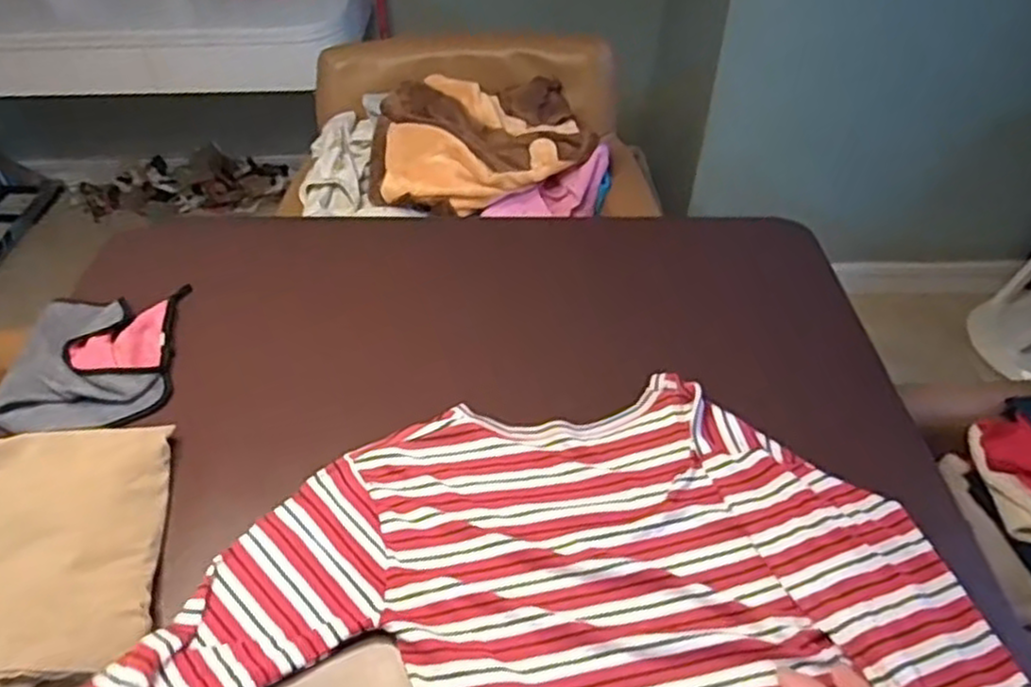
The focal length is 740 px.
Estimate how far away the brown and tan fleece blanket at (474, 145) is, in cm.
135.4
